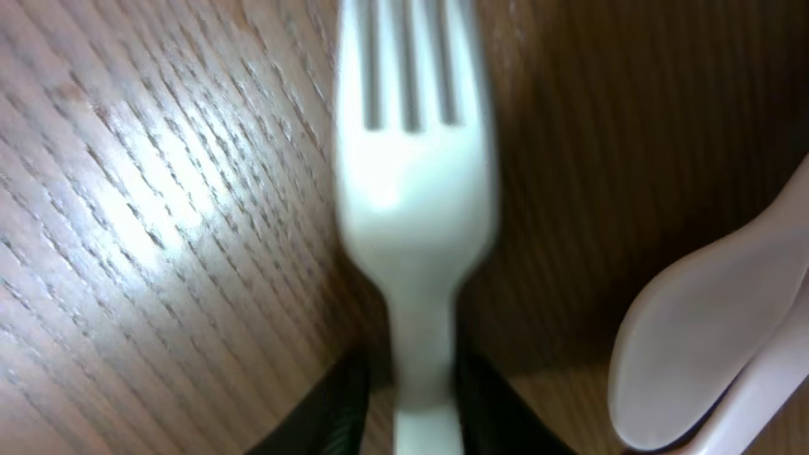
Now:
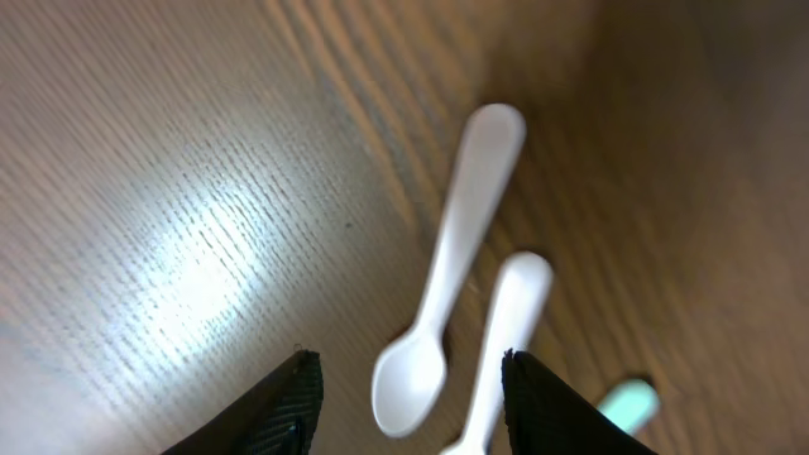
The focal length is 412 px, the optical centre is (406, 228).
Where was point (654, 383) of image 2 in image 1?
out of view
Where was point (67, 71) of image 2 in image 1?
out of view
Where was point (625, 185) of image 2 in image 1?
out of view
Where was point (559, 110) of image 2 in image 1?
out of view
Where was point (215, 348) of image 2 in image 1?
[227, 207]
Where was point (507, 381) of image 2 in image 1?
on the gripper
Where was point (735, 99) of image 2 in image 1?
out of view
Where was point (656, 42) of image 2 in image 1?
out of view
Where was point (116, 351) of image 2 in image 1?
out of view
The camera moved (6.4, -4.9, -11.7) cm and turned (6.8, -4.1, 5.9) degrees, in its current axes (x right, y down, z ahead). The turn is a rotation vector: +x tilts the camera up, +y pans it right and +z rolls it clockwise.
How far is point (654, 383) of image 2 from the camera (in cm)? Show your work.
Match in image 1: out of view, so can't triangulate
Depth by eye: about 21.4 cm
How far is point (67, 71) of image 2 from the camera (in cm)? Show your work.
Match in image 1: out of view, so can't triangulate
Depth by eye: about 16.1 cm
